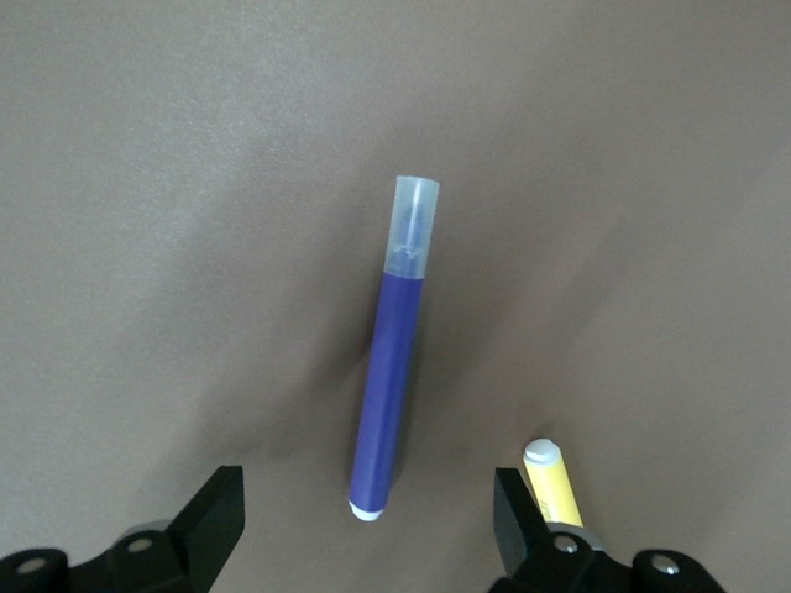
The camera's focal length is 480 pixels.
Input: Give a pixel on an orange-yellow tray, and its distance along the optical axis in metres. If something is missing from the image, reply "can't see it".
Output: can't see it
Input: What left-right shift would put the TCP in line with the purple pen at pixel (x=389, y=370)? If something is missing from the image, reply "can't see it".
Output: right: 0.007 m
